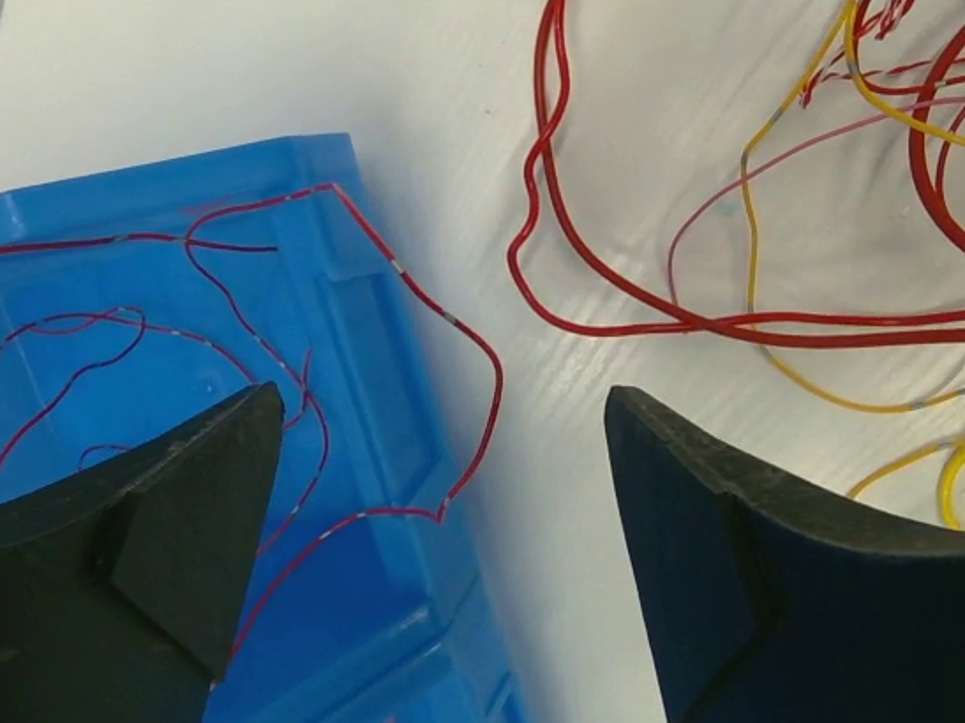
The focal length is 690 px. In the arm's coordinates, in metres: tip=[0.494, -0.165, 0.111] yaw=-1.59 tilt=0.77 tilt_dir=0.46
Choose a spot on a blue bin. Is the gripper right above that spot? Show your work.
Blue bin: pixel (376, 639)
Where the gripper would land: (558, 318)
Gap right in the image ≈ -0.031 m
Gap up in the image ≈ -0.083 m
Image right, in the arm's axes = (cos(yaw), sin(yaw)) = (cos(-1.59), sin(-1.59)) = (-0.019, -1.000)
Image up, in the arm's axes = (-sin(yaw), cos(yaw)) = (1.000, -0.019)
Move = gap right × image right + gap up × image up = -0.031 × (-0.019, -1.000) + (-0.083) × (1.000, -0.019) = (-0.082, 0.033) m
New position = tip + move = (0.494, -0.165) + (-0.082, 0.033) = (0.412, -0.132) m
Length of the move = √((-0.082)² + 0.033²) = 0.088 m
Lined up (within 0.02 m)? 0.088 ≥ 0.02, so no
